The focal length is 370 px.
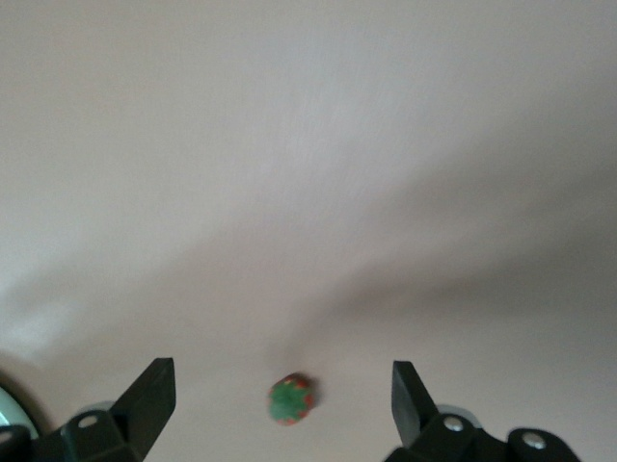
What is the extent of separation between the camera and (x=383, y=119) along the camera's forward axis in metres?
0.21

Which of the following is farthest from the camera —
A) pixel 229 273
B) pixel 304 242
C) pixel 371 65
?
pixel 229 273

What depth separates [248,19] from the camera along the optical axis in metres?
0.22

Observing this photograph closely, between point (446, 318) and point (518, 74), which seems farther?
point (446, 318)

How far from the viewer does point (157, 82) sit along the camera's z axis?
0.827 ft

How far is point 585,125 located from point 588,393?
150mm

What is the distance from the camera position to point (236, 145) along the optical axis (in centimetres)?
24.5

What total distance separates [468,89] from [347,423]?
232 mm

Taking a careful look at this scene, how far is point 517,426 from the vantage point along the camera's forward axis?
0.23m

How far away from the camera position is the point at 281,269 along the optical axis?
0.26 metres

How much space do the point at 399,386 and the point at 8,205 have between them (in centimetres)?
36.2

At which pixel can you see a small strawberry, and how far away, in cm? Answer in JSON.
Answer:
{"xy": [290, 397], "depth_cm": 26.7}

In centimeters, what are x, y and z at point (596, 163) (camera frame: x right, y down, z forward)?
(14.5, -3.5, 18.7)

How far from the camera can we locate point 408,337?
238 millimetres

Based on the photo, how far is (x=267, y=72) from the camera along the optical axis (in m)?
0.23

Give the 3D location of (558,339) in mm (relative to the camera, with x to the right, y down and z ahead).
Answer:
(142, 61, 211)

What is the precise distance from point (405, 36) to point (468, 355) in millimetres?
191

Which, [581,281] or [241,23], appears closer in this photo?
[581,281]
